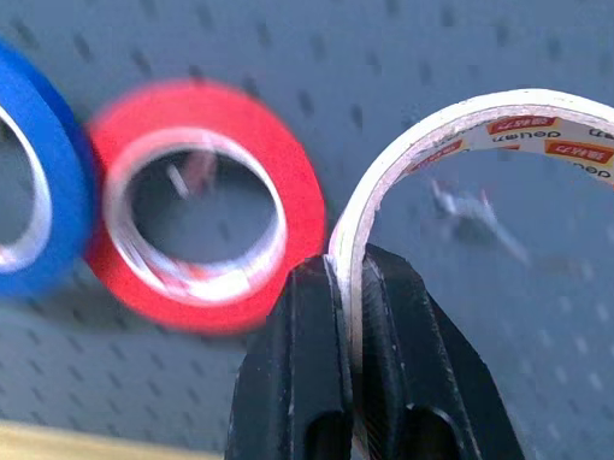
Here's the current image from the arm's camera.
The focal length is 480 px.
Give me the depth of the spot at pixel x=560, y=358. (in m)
roughly 0.281 m
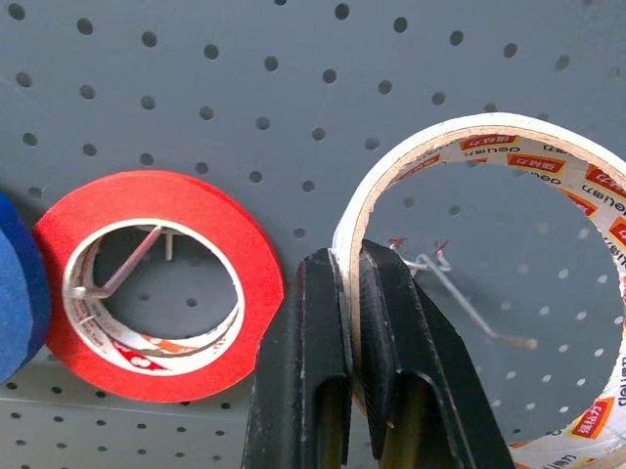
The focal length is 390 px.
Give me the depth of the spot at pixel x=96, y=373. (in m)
roughly 0.192 m
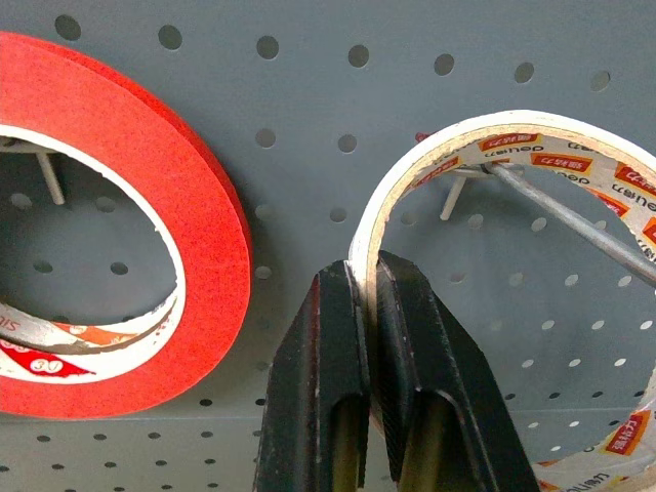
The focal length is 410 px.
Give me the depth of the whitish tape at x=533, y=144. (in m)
roughly 0.102 m
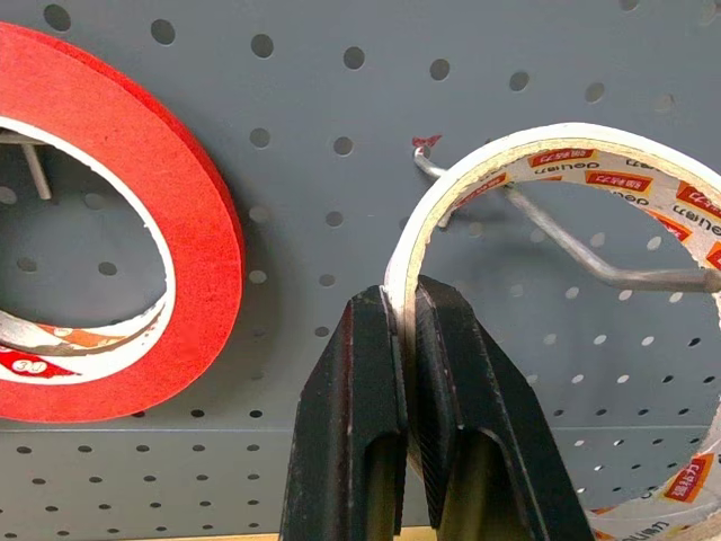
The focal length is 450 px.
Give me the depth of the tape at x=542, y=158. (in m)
roughly 0.108 m
